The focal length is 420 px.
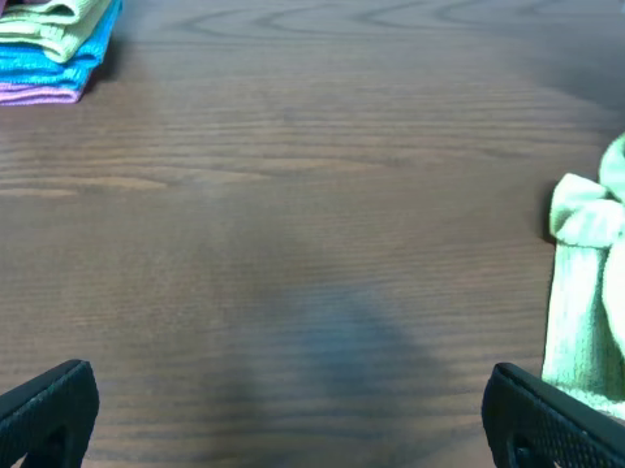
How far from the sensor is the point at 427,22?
473 millimetres

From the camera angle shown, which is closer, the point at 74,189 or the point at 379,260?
the point at 379,260

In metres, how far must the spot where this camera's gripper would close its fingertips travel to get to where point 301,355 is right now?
0.13

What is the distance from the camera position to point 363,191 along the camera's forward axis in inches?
11.76

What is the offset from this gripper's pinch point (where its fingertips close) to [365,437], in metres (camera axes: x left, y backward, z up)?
(-0.031, -0.101, -0.060)

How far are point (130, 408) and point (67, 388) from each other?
133mm

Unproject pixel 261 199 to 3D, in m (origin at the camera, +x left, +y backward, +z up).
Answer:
(0.036, -0.289, 0.024)

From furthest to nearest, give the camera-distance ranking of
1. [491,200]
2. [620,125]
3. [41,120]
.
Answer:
[620,125] > [41,120] > [491,200]

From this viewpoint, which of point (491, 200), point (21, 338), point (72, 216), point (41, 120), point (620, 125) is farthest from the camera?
point (620, 125)

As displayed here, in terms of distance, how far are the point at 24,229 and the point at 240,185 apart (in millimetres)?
143

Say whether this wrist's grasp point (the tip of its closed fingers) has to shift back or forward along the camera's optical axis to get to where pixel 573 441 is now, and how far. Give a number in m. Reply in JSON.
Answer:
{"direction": "back", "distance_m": 0.026}

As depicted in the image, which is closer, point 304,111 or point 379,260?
point 379,260

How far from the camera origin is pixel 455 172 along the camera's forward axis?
31.7cm

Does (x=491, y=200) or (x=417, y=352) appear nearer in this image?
(x=417, y=352)

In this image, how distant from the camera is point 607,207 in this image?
27.0 centimetres

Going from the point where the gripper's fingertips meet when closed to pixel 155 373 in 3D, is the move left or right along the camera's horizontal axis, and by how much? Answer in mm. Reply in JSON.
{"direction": "left", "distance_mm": 73}

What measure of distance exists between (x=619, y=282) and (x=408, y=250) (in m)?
0.12

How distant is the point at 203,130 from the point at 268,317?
0.18 metres

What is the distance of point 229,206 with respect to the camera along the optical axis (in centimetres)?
28.4

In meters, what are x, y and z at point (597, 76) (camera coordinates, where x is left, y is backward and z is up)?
(-0.270, -0.415, 0.151)

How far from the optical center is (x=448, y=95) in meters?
0.38

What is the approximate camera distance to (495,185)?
0.31 meters

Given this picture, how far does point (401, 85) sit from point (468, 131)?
3.15 inches

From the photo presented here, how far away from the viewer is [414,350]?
0.740ft

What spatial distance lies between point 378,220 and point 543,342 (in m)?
0.12

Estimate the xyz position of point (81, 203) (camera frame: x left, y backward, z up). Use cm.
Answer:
(15.7, -27.7, 2.1)

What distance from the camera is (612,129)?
1.182ft
